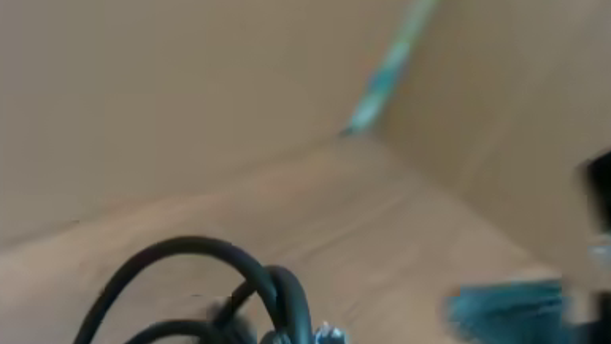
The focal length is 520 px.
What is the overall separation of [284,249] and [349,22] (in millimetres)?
336

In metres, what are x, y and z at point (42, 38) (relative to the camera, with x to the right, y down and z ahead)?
(-0.209, -0.106, 0.409)

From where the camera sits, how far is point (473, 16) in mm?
842

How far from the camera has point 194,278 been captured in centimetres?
55.7

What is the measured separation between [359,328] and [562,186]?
446mm

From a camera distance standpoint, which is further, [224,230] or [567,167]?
[567,167]

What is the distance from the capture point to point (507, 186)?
0.87 m

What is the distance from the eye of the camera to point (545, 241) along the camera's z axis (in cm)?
85.6

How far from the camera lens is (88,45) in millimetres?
445

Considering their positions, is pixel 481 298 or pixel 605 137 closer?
pixel 481 298

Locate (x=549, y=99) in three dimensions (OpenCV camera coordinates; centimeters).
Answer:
(38.1, -11.3, 79.7)

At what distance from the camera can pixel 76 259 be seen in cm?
52.0

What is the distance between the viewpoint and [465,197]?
0.93m

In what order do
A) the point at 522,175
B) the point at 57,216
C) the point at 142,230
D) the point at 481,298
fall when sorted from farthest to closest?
the point at 522,175
the point at 142,230
the point at 57,216
the point at 481,298

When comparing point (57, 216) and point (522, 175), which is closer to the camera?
point (57, 216)

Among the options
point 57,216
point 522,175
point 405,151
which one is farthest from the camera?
point 405,151

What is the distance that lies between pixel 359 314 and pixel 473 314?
1.263 ft

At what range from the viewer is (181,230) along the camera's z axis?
23.91 inches

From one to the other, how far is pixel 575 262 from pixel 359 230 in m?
0.38

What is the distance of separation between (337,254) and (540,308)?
0.43 meters

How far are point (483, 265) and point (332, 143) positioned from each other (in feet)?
1.07

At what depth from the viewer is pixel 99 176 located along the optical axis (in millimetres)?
549

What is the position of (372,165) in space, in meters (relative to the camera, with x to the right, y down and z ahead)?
(0.118, -0.011, 0.913)
